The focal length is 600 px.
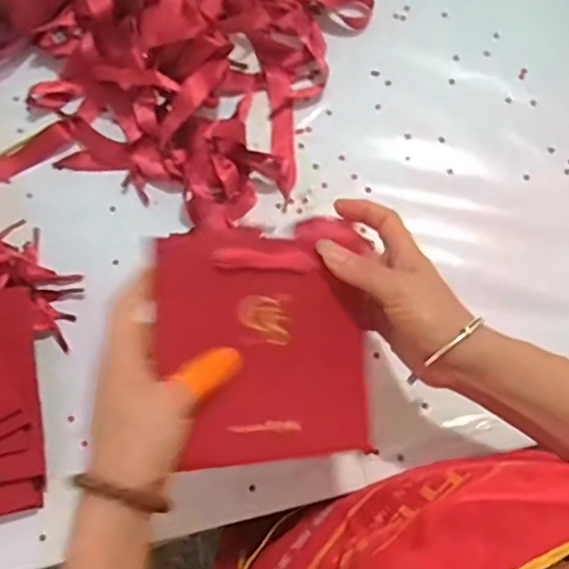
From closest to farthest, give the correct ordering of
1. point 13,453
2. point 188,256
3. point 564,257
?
point 188,256, point 13,453, point 564,257

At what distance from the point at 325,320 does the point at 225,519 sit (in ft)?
0.606

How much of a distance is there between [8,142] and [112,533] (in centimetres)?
39.0

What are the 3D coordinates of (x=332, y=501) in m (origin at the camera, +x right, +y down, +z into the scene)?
(0.037, 0.169, 0.464)

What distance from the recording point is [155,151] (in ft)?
1.674

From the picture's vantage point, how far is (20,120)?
0.546 m

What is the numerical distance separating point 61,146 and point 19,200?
6.1 cm

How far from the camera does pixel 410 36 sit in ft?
1.816

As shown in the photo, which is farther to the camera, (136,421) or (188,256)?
(188,256)

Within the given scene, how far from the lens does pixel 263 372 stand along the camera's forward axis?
0.373 m

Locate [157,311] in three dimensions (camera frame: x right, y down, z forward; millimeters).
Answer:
(-76, 16, 357)

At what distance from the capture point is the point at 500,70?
1.770ft

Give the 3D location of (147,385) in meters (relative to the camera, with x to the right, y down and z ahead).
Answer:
(-0.076, 0.056, 0.331)

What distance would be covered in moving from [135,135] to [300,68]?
16.1 cm

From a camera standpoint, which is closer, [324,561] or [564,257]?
[324,561]

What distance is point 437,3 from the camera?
1.819 ft

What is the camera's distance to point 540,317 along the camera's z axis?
0.496m

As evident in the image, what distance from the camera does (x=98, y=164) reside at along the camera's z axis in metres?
0.535

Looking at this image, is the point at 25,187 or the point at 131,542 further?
the point at 25,187

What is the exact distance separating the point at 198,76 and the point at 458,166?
23.5 cm

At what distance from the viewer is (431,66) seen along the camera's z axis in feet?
1.791

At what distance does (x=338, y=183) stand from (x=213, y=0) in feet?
0.690

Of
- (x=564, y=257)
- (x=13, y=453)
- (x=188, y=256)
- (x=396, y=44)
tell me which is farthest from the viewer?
(x=396, y=44)
